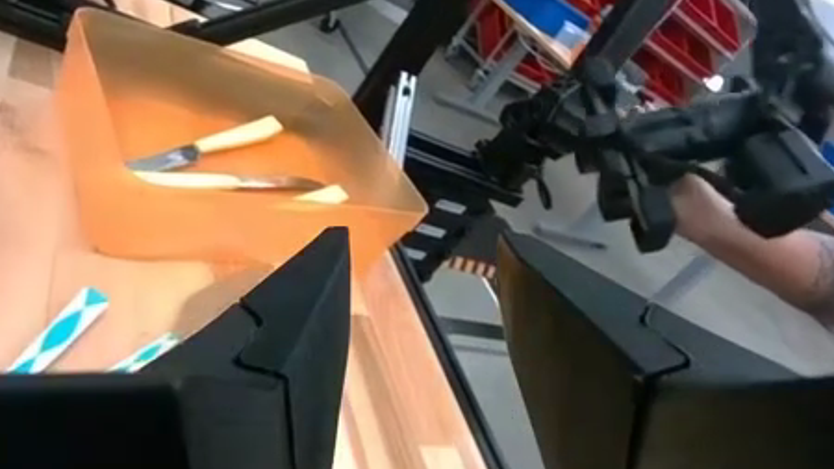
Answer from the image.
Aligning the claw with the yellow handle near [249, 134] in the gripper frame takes 11.5 cm to the left and 10.8 cm down.
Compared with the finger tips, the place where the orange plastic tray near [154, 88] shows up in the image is higher.
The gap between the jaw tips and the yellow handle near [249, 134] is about 42.5 cm.
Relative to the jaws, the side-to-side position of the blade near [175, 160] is 15.5 cm to the left.
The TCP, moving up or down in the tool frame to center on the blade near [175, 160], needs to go 10.3 cm down.
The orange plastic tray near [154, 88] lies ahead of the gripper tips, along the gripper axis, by 37.7 cm.
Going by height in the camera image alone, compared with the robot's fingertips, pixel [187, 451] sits lower.
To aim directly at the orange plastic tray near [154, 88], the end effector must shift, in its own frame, down.
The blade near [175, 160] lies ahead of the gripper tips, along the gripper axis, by 31.8 cm.
